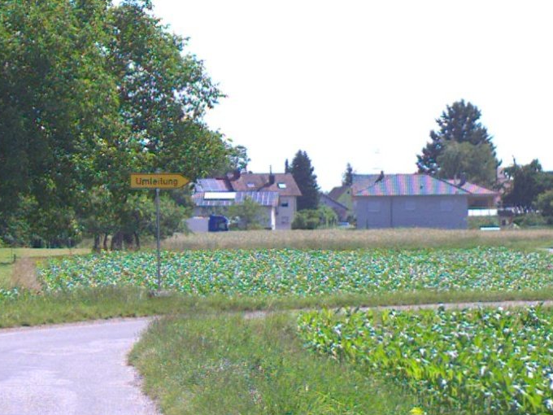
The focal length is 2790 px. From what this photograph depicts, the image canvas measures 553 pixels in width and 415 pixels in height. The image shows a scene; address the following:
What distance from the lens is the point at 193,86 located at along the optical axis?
71.8 m

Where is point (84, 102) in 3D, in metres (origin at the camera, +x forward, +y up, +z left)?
(64.32, 2.42, 4.44)

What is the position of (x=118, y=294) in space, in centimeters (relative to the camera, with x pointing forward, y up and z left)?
(5977, -184, 340)

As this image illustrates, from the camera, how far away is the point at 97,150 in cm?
6895

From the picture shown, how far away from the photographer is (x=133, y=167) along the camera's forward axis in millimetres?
66915

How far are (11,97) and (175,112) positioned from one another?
388 inches

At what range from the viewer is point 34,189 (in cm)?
6558

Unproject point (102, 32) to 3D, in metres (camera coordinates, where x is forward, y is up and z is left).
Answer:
(65.10, 4.06, 4.06)

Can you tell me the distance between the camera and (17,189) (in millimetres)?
68038

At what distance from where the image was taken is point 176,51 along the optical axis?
234 feet

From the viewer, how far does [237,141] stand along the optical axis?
72.2 meters

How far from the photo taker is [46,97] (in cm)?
6424

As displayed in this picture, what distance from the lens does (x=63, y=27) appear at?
209 feet
